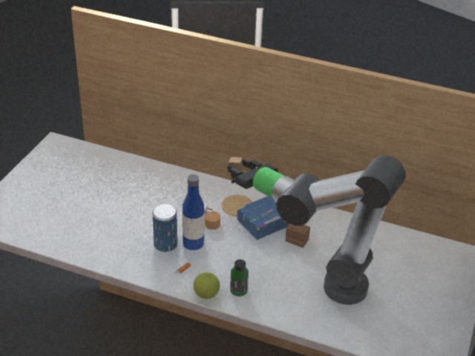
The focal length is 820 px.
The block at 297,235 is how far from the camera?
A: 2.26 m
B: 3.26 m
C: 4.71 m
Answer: A
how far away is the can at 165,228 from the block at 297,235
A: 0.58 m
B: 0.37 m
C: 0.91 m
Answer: B
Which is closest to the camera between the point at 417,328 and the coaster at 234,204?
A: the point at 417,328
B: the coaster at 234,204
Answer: A
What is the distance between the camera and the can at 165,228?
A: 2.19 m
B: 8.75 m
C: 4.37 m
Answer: A
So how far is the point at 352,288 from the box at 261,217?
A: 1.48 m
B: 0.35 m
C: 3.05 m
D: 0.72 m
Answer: B
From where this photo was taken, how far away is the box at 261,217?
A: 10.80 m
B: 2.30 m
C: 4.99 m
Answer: B
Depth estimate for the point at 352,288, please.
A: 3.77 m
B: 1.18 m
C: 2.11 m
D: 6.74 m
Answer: C
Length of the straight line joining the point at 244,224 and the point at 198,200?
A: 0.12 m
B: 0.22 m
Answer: B
